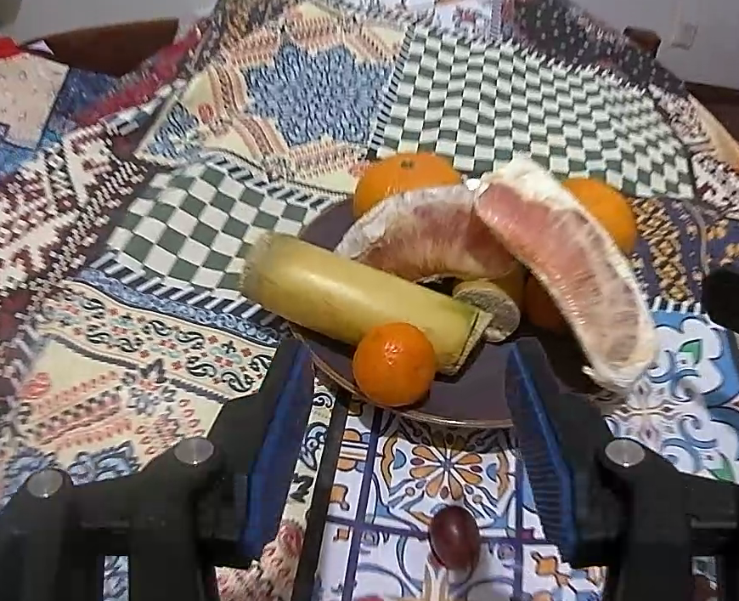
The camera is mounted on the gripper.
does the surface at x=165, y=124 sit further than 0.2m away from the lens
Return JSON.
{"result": true}
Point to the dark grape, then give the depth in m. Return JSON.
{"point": [451, 534], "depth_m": 0.191}
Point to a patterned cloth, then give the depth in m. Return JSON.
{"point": [495, 98], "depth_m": 0.423}
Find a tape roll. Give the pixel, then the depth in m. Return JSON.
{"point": null, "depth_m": null}
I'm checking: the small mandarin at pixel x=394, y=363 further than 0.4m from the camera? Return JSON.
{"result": false}
